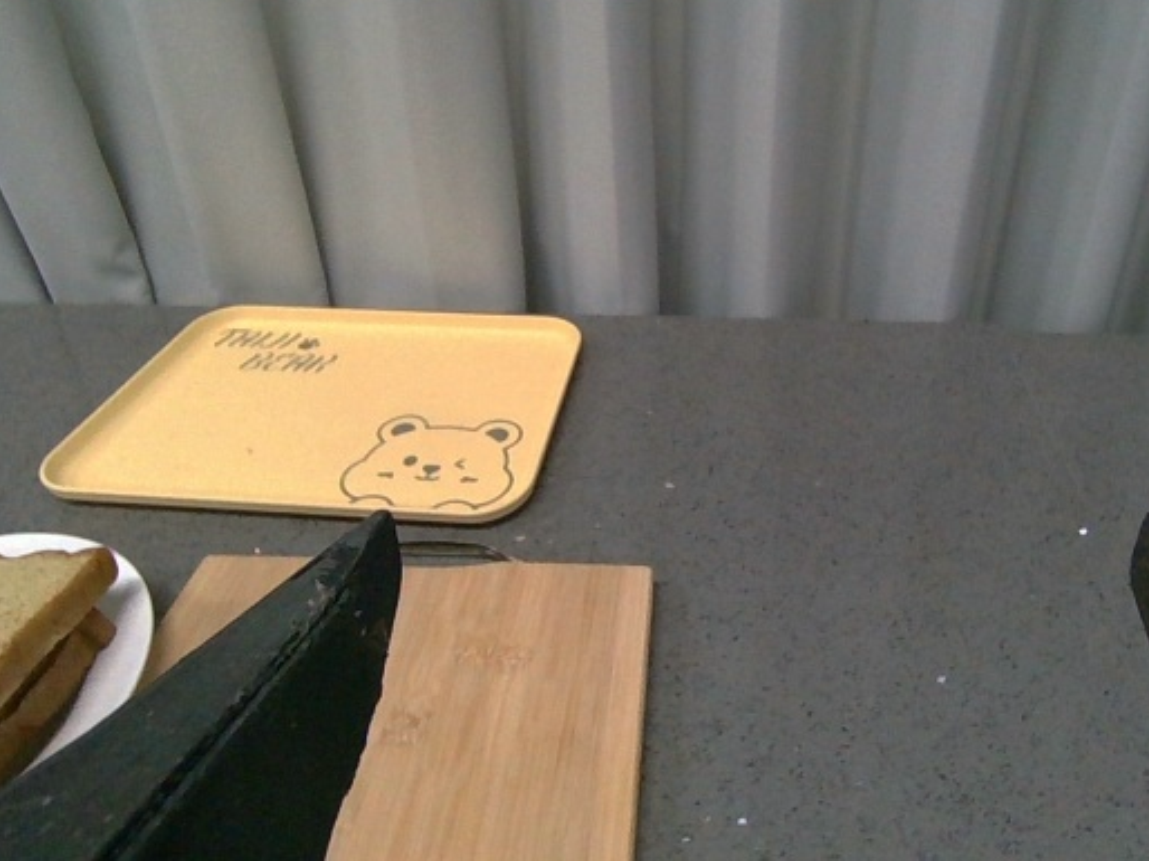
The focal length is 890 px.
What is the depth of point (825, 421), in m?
0.604
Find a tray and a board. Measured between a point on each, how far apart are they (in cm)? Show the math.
Tray: pixel (318, 403), depth ≈ 62.5 cm
Board: pixel (497, 705), depth ≈ 39.5 cm
Difference across the image ≈ 20.8 cm
Depth difference = 62.5 − 39.5 = 23.0 cm
Distance = √(difference across the image² + depth difference²) = √(20.8² + 23.0²) = 31.0 cm
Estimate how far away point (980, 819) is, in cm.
36.2
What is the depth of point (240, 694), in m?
0.070
